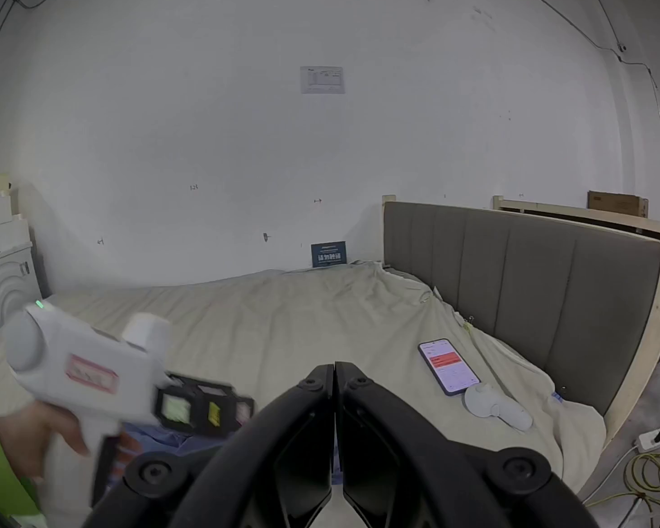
What's the spatial distance between the spot at (217,59) and the spot at (534,361)? Answer in a sentence. -> In the real scene, the spot at (217,59) and the spot at (534,361) are separated by 166.5 cm, point to point.
Quick check: how far is the spot at (420,287) from the spot at (484,81)? Reply in plain English. -> Straight-line distance, the spot at (420,287) to the spot at (484,81): 153.1 cm.
What's the spatial distance between the spot at (170,166) and the spot at (397,226)? Answer in a sentence. -> The estimated distance from the spot at (397,226) to the spot at (170,166) is 111.8 cm.
Am I right that the spot at (420,287) is closer to the camera than the spot at (534,361), or not? Return a boolean. -> False
From the camera, how far is the spot at (484,81)? Answer in a sentence. -> Relative to the camera, the spot at (484,81) sits at a depth of 120.8 cm.
